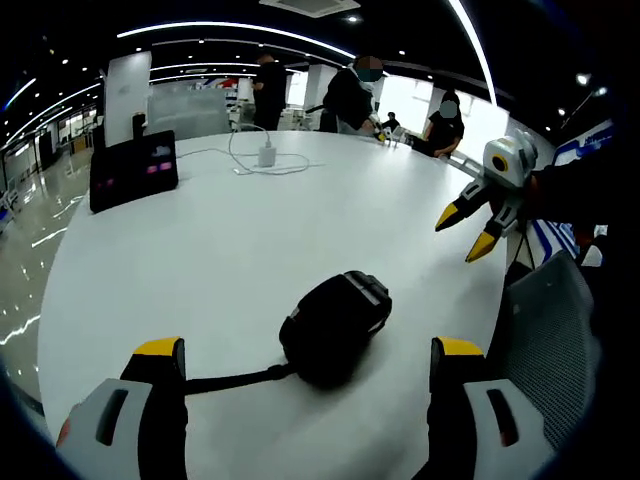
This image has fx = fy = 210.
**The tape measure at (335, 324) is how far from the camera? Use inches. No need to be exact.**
Looks like 5 in.

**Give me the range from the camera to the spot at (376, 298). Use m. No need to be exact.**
Around 0.13 m.

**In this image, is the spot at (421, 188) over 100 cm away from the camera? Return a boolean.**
False

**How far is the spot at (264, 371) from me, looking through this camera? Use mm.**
149 mm.

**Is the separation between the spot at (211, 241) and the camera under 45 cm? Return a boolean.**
True

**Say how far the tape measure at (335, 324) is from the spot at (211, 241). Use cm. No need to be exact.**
23 cm or so.

